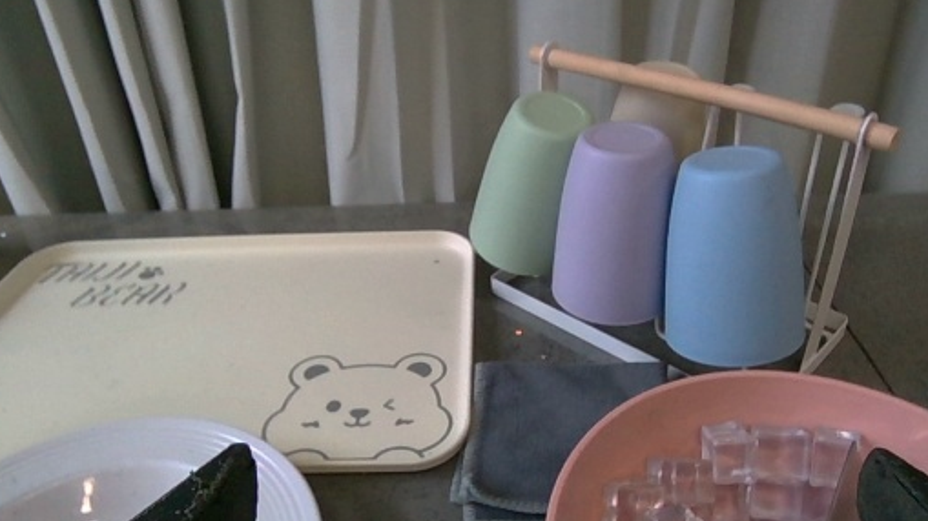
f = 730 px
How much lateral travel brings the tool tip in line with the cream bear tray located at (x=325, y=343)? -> Left: 5.1 in.
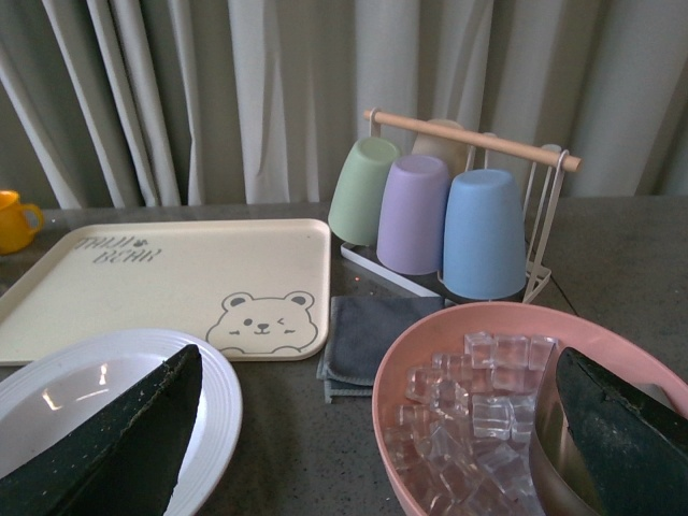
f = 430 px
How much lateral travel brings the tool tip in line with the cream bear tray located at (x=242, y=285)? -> Left: 5.1 in.
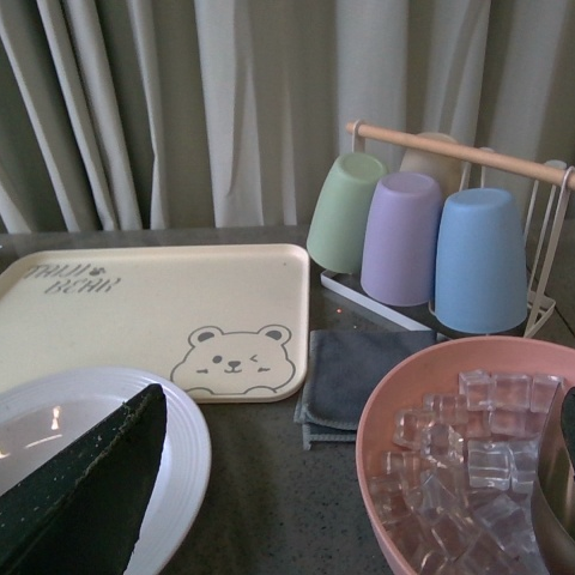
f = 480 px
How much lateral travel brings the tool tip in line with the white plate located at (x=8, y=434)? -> Left: 9.7 in.
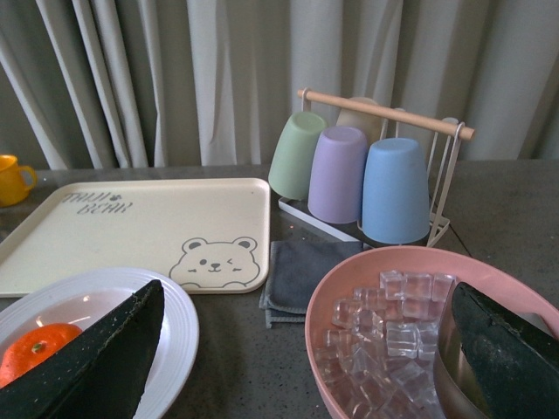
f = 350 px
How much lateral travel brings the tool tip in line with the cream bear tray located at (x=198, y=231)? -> Left: 5.0 in.
